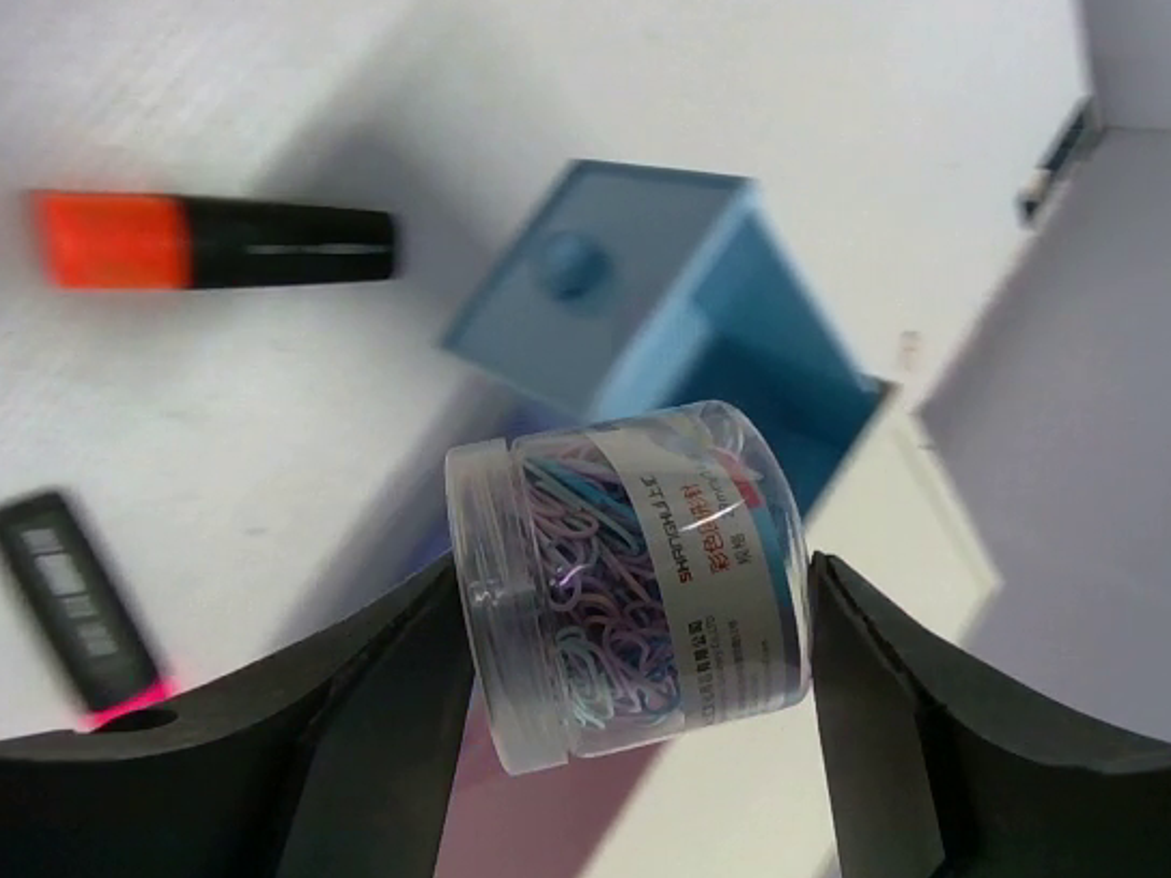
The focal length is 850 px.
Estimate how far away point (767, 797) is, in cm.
32.1
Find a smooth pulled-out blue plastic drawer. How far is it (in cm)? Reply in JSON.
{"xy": [644, 295], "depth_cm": 21.1}
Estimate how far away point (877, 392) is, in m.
0.28
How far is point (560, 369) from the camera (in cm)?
21.5
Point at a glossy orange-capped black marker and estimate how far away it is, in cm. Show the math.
Pixel: (108, 242)
Endpoints: (212, 288), (215, 199)
Size in pixels = sqrt((215 - 212)**2 + (288 - 199)**2) = 89 px
Physical size ~ 2.7 cm
Depth = focal length * physical size / size in pixels = 850 * 2.7 / 89 = 25.8 cm
